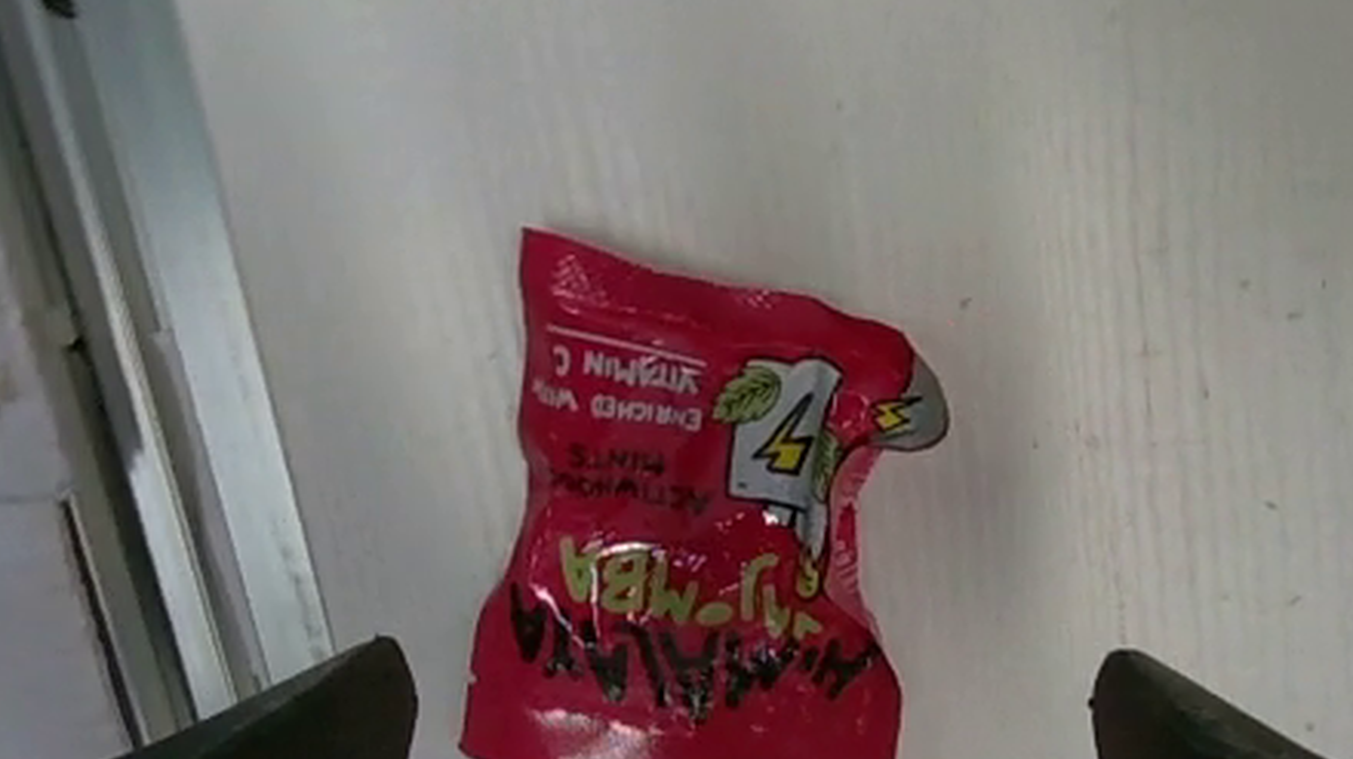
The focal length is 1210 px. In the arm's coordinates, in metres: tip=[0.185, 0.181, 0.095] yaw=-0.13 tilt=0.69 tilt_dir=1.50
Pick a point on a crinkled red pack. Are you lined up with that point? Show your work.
Crinkled red pack: pixel (681, 659)
Spot straight below the gripper: (786, 554)
Offset right in the image ≈ -0.019 m
Offset up in the image ≈ -0.021 m
Image right, in the arm's axes = (cos(yaw), sin(yaw)) = (cos(-0.13), sin(-0.13)) = (0.992, -0.130)
Image up, in the arm's axes = (-sin(yaw), cos(yaw)) = (0.130, 0.992)
Move = offset right · image right + offset up · image up = -0.019 · (0.992, -0.130) + (-0.021) · (0.130, 0.992) = (-0.022, -0.018) m
Target = tip + move = (0.185, 0.181) + (-0.022, -0.018) = (0.163, 0.163) m
Length of the move = √((-0.022)² + (-0.018)²) = 0.028 m
Lined up (within 0.02 m)? 0.028 ≥ 0.02, so no
